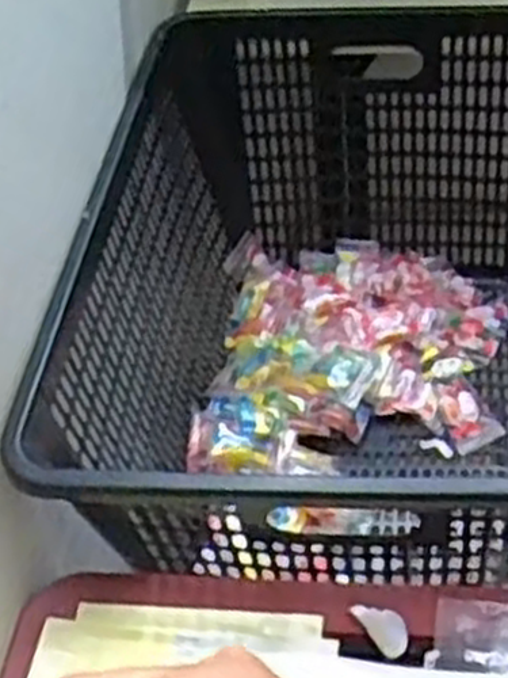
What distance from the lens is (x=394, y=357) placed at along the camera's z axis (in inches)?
41.47

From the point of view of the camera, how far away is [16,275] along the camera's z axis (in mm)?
703

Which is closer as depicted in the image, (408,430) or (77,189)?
(77,189)

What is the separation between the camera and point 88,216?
2.702ft

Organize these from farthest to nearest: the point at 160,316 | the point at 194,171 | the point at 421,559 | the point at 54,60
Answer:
1. the point at 194,171
2. the point at 160,316
3. the point at 54,60
4. the point at 421,559

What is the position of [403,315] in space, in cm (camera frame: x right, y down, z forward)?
(16.0, -2.5, 109.1)

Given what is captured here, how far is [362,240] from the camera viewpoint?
117.2cm

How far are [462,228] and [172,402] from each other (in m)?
0.408

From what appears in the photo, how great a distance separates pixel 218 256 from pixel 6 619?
0.514 meters

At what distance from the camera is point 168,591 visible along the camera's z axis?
2.383ft

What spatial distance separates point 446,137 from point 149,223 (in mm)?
345

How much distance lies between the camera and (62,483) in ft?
2.072

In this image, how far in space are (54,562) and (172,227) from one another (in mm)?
361

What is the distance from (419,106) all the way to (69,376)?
20.25 inches

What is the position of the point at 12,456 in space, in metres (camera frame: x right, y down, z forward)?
(-0.145, 0.070, 0.642)

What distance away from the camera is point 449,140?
3.549ft

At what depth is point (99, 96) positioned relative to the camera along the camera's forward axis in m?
0.878

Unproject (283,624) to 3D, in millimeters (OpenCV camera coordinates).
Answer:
(21, 188, 696)

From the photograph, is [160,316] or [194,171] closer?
[160,316]

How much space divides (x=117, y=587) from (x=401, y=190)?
0.587 meters

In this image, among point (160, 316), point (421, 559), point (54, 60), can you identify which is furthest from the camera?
point (160, 316)

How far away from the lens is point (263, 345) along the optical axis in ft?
3.518
